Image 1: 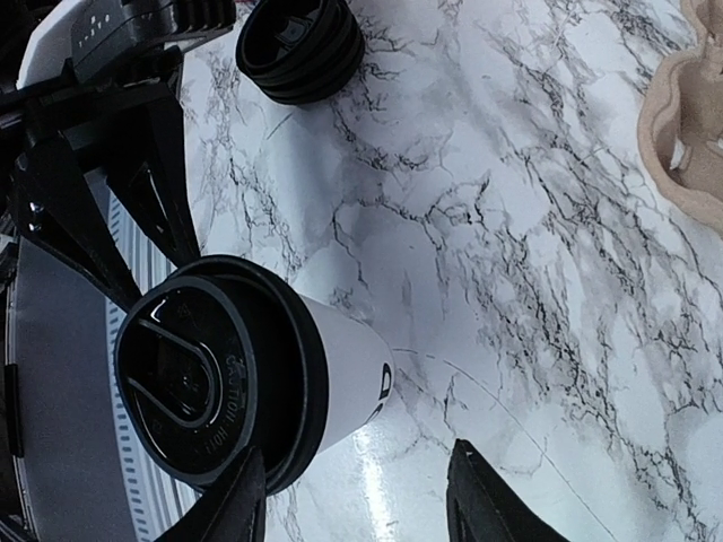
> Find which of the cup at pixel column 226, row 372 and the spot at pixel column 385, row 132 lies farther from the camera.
the spot at pixel column 385, row 132
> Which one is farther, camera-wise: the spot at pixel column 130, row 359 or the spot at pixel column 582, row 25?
the spot at pixel column 582, row 25
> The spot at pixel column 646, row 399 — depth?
~151 millimeters
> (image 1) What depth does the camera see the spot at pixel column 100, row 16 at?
~72 millimeters
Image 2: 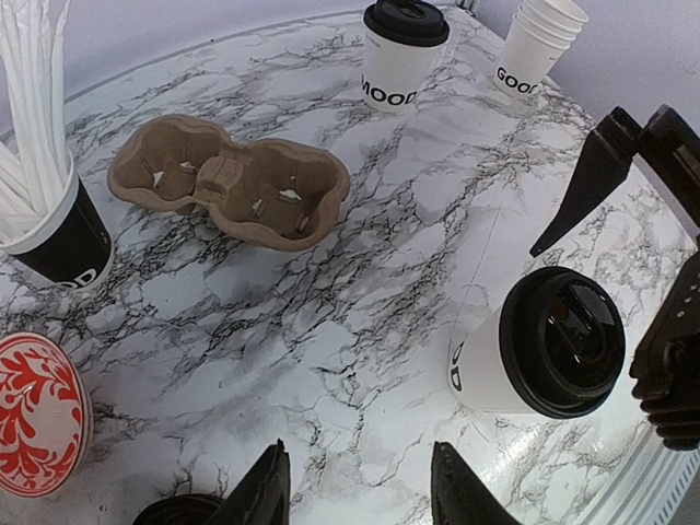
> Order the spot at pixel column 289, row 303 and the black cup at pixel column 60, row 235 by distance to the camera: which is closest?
the black cup at pixel column 60, row 235
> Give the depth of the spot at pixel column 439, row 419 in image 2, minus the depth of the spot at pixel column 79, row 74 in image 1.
178 millimeters
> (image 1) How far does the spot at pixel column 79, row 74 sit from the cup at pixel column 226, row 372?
~104 millimeters
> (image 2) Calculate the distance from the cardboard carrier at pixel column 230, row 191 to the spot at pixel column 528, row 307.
~232 millimeters
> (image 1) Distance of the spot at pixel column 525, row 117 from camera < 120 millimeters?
nope
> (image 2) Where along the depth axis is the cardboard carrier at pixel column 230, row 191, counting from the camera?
~281 millimeters
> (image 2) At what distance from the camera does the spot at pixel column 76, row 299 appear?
~258 millimeters
